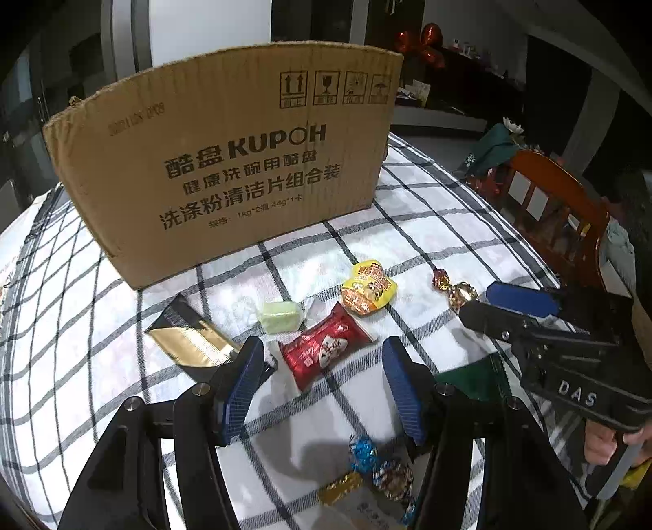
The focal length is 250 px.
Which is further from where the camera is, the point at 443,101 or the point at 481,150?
the point at 443,101

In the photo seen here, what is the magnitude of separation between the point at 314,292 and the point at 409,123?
2525mm

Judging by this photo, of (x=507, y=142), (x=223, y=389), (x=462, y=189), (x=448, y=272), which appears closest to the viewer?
(x=223, y=389)

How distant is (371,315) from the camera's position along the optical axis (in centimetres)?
17.0

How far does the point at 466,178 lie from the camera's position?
0.42m

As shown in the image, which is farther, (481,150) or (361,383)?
(481,150)

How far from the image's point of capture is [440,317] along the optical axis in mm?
172

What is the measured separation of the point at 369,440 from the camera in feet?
0.38

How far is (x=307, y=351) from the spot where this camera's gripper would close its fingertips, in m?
0.01

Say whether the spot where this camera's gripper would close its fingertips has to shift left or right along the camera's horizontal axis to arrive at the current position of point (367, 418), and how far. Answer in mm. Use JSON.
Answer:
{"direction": "right", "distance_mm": 26}

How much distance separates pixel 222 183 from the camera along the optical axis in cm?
14.1

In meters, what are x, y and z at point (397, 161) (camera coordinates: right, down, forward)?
(0.103, -0.161, 0.313)

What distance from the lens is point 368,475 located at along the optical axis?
10.0 cm

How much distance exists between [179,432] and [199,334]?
95mm

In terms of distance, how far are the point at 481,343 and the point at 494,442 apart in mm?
124

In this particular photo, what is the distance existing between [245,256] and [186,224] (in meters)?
0.06

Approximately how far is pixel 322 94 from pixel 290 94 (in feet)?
0.07

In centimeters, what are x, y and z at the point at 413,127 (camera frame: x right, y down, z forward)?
(93.0, -154.1, 212.3)

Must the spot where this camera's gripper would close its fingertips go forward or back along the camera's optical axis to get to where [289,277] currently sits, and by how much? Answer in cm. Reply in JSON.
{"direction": "forward", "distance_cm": 5.5}

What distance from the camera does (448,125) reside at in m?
2.21

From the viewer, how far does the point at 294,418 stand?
0.13m

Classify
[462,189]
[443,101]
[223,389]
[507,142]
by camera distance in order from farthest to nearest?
[443,101] > [507,142] > [462,189] > [223,389]

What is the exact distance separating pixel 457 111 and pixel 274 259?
3162 mm

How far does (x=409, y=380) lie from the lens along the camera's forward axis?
0.08 metres

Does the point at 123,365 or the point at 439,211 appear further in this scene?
the point at 439,211

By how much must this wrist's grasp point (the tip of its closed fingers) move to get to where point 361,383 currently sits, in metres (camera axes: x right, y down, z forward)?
(0.023, 0.030, 0.011)

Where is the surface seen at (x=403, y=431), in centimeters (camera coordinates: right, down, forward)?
(4.7, 9.1, 12.3)
